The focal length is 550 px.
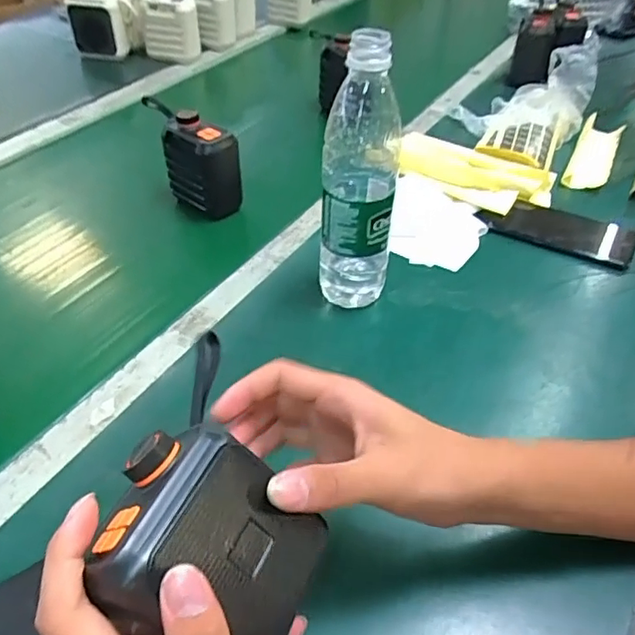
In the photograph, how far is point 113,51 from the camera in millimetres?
1015

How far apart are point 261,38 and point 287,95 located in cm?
12.4

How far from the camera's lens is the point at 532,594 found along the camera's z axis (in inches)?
13.36

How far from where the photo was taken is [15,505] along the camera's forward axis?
37.2 centimetres

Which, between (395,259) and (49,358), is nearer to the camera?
(395,259)

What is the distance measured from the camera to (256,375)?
301 millimetres

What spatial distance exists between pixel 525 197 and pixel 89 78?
2.497 ft

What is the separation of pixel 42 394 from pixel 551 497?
68.8cm

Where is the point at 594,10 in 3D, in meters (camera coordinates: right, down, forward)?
(0.571, -0.613, 1.248)

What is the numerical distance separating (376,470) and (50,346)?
2.108 feet

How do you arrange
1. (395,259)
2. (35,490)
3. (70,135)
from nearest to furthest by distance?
(35,490)
(395,259)
(70,135)

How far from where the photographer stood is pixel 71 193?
0.72 m

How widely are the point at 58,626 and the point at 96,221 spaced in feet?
2.06

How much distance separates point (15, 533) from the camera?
1.167ft

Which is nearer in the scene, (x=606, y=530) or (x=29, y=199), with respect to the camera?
(x=606, y=530)

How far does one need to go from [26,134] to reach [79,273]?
0.675ft

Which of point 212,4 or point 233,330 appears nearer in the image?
point 233,330

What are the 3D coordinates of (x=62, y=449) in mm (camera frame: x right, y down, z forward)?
(-197, 106, 410)

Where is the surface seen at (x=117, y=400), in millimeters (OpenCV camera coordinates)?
(-166, 73, 449)

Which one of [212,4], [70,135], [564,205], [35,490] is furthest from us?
[212,4]

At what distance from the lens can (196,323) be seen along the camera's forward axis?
52.7cm

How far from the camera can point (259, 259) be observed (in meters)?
0.60

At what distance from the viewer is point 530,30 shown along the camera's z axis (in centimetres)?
95.2
